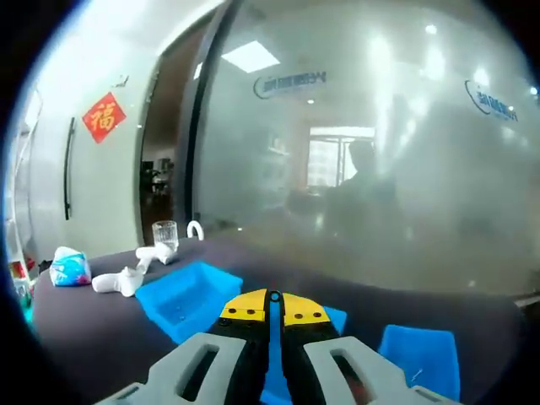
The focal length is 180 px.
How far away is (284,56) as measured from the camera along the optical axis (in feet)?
1.355

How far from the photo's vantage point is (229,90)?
53.5 centimetres

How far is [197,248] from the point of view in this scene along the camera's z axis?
52.1 centimetres

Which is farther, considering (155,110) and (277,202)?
(155,110)

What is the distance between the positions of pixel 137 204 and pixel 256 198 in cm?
129.5

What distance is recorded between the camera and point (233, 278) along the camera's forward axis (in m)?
0.294

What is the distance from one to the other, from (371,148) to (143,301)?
52.6 centimetres

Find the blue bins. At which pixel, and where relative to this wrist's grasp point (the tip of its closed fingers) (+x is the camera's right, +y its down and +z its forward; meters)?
(187,294), offset (-0.187, 0.110, 0.155)

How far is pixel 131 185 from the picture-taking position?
1092 millimetres

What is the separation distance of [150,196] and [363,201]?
1468 millimetres

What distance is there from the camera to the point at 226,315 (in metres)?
0.072

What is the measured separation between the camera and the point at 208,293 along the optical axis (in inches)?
11.97

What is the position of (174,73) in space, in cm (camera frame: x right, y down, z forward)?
(-72.9, -93.7, 81.3)

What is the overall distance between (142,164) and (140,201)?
31.2 cm

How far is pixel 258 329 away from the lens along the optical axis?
0.064 metres

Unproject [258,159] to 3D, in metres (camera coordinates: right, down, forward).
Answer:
(-0.060, -0.142, 0.504)

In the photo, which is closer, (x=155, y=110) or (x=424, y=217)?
(x=424, y=217)

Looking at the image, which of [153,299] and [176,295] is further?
[176,295]
